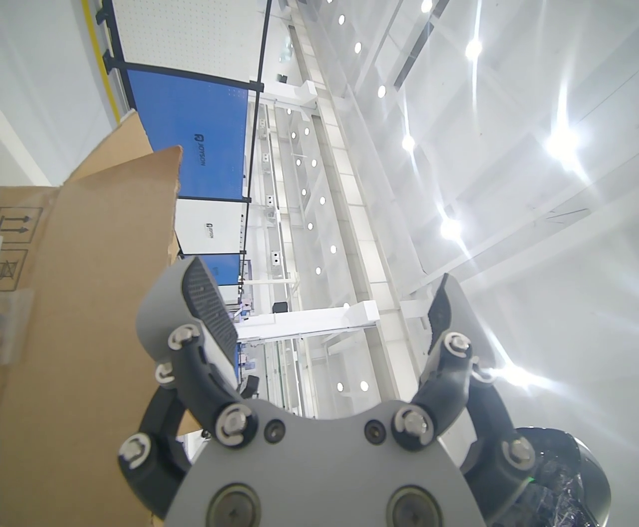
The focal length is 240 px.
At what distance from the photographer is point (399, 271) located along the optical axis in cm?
669.0

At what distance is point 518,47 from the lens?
3.474m

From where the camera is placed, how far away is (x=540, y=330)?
3.636 metres

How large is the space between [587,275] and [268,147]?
9.406 metres

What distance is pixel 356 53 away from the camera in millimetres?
6951

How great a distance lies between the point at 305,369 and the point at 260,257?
3.915 metres

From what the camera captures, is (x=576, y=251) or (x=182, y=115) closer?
(x=182, y=115)

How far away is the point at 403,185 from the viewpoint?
625.7cm

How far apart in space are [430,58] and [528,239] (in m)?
4.507

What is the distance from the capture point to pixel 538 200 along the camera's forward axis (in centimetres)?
362.4

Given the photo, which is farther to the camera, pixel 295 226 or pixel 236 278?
pixel 295 226

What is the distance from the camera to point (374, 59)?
639.7 cm

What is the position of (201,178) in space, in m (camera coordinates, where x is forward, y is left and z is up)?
(2.610, 1.393, 0.945)

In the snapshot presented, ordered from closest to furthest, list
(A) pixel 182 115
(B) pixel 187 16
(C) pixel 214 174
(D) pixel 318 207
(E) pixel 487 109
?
(B) pixel 187 16, (A) pixel 182 115, (C) pixel 214 174, (E) pixel 487 109, (D) pixel 318 207

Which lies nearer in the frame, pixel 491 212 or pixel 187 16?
pixel 187 16

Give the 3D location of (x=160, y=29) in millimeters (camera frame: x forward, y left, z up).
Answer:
(1483, 1141, 1599)

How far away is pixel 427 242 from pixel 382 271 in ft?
5.187

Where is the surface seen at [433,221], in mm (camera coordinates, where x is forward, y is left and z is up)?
(5586, -2497, 977)

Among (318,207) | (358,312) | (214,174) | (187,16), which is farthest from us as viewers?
(318,207)

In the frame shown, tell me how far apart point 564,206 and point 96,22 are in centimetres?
549.8

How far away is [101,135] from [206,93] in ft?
2.792

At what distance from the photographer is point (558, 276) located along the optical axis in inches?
132.89

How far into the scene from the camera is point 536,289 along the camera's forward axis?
12.040 feet
